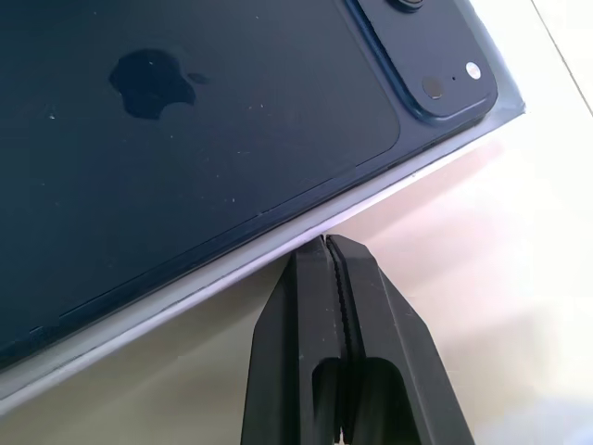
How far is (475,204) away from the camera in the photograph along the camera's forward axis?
124mm

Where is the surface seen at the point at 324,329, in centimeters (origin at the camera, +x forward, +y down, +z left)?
(6.1, 1.8, -0.6)

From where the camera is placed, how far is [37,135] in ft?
0.23

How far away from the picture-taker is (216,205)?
0.08m

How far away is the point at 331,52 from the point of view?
0.09 metres

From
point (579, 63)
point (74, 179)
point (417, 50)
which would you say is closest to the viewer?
point (74, 179)

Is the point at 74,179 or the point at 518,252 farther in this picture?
the point at 518,252

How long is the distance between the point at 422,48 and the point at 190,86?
65 millimetres

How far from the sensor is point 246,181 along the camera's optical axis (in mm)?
79

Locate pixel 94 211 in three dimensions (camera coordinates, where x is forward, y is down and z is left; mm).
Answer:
(70, -2, 38)

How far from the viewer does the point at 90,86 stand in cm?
7.4

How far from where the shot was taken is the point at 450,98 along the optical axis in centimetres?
10.0

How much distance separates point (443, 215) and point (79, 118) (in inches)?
4.11

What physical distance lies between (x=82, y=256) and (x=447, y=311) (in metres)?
0.10

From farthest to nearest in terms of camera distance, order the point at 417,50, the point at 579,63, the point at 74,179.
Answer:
the point at 579,63, the point at 417,50, the point at 74,179

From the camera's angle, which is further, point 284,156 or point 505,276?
point 505,276

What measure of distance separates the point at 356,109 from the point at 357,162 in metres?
0.01

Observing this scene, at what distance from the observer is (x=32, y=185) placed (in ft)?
0.22

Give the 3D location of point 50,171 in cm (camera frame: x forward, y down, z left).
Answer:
(6.9, -1.0, 4.6)

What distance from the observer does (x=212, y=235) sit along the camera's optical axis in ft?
0.24

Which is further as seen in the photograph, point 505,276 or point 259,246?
point 505,276

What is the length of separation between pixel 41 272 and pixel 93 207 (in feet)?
0.05

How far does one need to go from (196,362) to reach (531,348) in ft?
0.34
